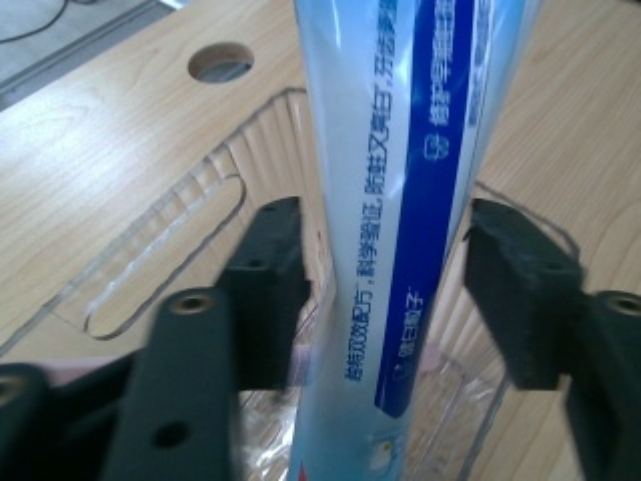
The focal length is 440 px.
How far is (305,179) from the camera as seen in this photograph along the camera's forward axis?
0.257 meters

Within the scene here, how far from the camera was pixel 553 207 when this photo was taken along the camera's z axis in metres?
0.229

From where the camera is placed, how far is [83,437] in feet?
0.214

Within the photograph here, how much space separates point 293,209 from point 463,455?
0.133 meters

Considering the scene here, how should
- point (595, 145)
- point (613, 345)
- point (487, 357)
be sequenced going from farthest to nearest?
point (595, 145)
point (487, 357)
point (613, 345)

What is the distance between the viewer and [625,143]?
24.8 centimetres

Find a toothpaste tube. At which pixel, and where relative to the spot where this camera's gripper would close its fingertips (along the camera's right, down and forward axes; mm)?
(405, 201), offset (-5, -9, -37)

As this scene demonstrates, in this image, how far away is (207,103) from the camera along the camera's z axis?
302 millimetres

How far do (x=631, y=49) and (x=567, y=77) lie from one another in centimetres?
6.1

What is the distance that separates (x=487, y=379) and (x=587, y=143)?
6.47 inches

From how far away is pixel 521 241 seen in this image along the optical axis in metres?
0.083

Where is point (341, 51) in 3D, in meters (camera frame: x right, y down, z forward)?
(0.004, -0.031, 0.071)

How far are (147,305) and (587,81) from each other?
1.011 ft

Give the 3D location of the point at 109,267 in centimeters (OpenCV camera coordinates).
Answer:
(-11.0, 1.4, 23.8)

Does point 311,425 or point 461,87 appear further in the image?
point 311,425

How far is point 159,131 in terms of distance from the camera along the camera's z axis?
0.291 m

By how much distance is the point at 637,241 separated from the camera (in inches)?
8.37

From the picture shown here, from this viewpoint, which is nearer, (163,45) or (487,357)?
(487,357)
